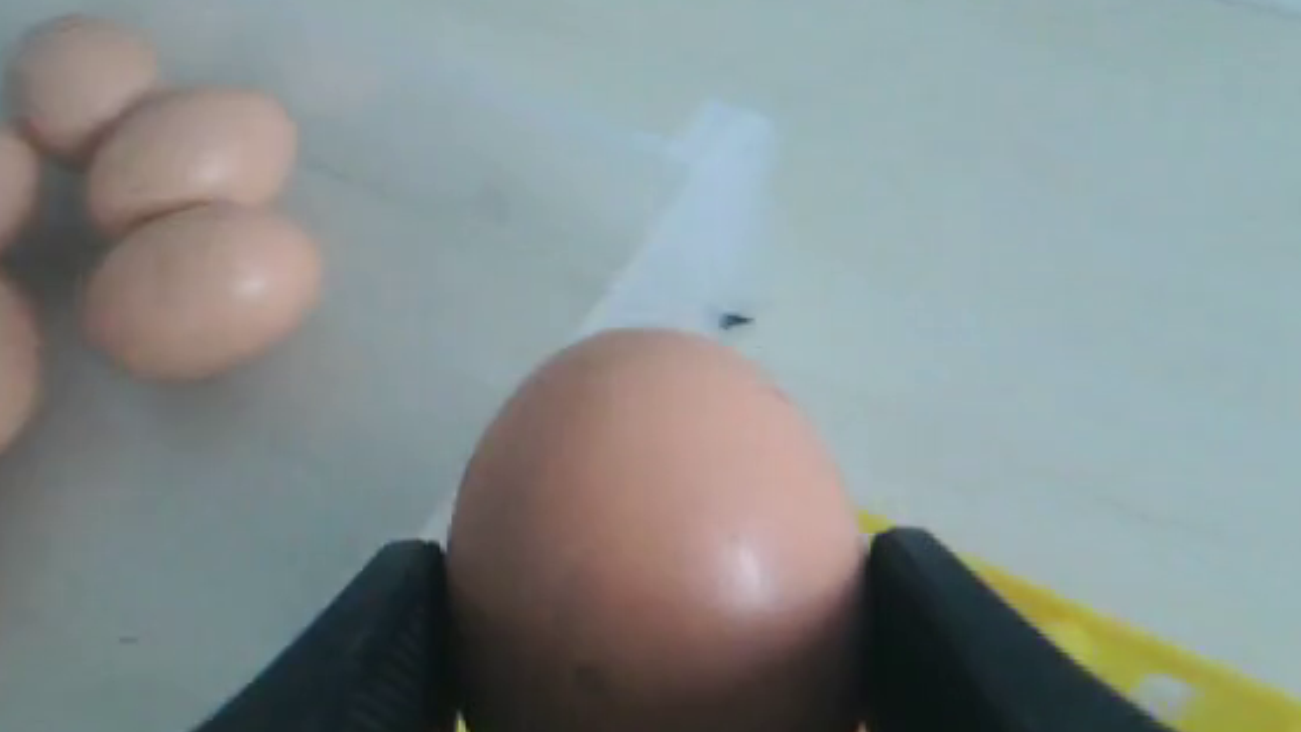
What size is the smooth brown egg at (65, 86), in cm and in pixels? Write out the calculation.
Physical span ≈ 4.0 cm
Edges: (26, 131), (120, 24)
Span in the image = sqrt((120 - 26)^2 + (131 - 24)^2) = 142 px
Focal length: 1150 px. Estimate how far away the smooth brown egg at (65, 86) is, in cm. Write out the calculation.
Distance from the camera = focal length * physical span / span in the image = 1150 * 4.0 / 142 = 32.4 cm
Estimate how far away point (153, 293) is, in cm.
27.3
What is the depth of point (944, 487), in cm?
28.9
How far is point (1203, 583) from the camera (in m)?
0.272
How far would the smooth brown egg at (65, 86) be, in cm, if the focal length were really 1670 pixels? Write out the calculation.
Distance from the camera = focal length * physical span / span in the image = 1670 * 4.0 / 142 = 47.0 cm
